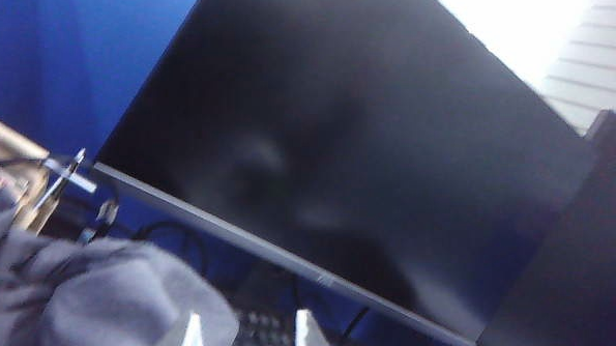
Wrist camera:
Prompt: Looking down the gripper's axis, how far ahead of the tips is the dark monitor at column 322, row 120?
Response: 40.4 cm

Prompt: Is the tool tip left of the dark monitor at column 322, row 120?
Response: yes

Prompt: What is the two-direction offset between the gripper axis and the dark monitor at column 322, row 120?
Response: 3.8 cm to the right and 16.5 cm down

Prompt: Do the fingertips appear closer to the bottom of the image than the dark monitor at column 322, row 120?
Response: yes

